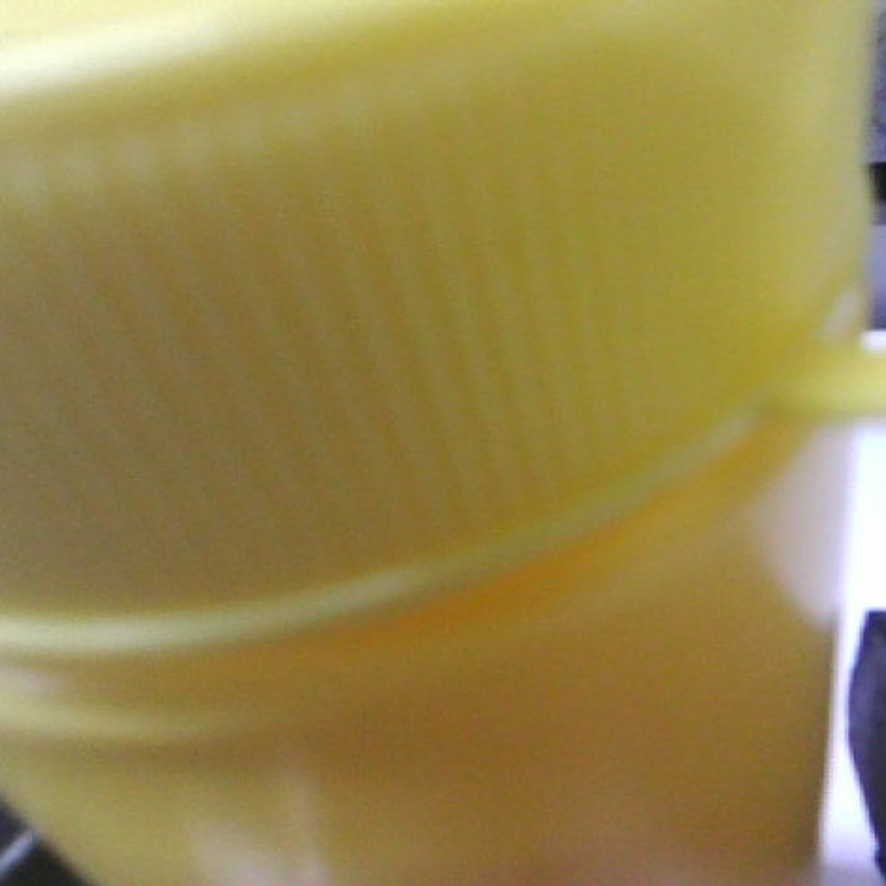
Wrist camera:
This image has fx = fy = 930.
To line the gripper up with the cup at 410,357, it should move 2.9 centimeters left and 2.6 centimeters up.
